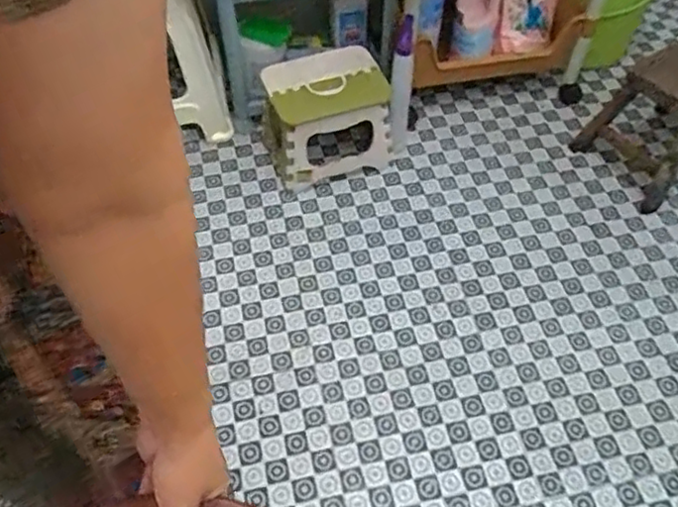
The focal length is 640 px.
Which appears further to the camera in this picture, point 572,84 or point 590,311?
point 572,84

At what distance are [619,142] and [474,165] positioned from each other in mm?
344

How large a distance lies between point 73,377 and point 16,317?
9.9 cm

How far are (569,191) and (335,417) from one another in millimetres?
718

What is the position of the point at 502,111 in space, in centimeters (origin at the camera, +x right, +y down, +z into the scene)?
(38.0, -33.2, 150.4)

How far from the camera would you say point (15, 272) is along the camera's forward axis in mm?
470

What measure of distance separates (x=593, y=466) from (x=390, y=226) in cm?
58.3

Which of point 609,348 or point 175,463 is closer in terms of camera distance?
point 175,463

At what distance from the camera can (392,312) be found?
3.931ft

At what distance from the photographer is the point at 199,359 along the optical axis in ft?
1.378

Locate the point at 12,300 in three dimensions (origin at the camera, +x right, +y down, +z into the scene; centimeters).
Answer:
(-24.1, 3.5, 47.6)

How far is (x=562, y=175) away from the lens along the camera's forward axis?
4.631 ft

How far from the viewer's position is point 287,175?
53.54 inches

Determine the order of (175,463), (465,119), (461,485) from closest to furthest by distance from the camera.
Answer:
(175,463)
(461,485)
(465,119)

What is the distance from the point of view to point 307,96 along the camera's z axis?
1.275 m

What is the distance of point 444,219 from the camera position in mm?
1329

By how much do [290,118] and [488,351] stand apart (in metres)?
0.580

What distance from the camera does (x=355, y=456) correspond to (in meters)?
1.039

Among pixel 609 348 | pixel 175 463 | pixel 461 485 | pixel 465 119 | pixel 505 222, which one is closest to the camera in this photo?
pixel 175 463

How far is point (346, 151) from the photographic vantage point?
4.611ft

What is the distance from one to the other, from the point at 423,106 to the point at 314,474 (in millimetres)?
880

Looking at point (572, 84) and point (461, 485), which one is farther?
point (572, 84)

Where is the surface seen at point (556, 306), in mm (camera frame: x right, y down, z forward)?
(409, 100, 1211)
